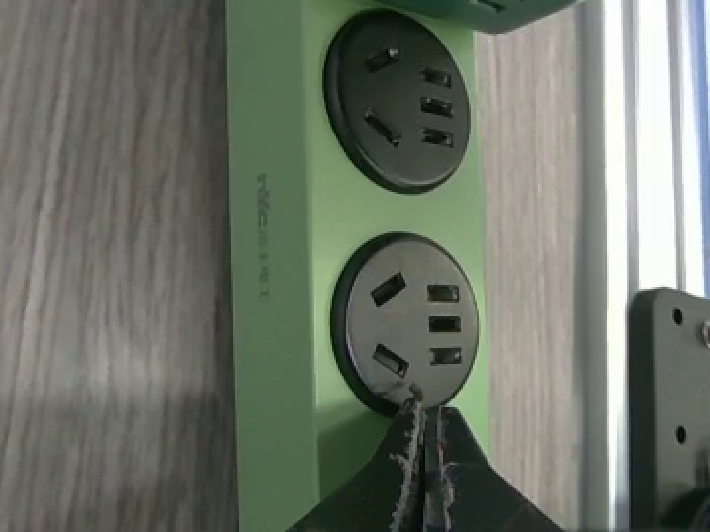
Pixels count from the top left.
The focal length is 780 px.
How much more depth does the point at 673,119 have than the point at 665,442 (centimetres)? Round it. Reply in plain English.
Something like 5 cm.
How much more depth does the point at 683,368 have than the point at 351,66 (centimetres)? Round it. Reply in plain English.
Something like 10 cm.
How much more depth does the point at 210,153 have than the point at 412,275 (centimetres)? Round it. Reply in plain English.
Something like 3 cm.
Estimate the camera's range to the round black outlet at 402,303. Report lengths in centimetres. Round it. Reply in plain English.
I'd say 15 cm.
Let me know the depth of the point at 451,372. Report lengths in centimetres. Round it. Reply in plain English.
Maybe 15 cm.
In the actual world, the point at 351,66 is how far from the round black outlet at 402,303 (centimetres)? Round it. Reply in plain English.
About 5 cm apart.
